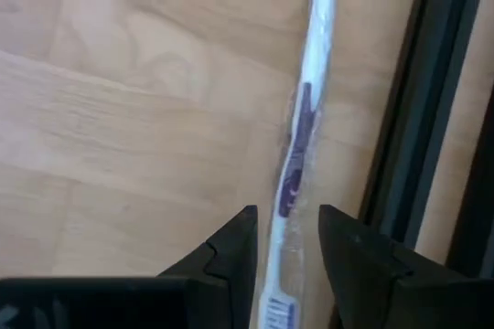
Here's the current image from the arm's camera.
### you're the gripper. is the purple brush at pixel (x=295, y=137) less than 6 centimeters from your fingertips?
yes

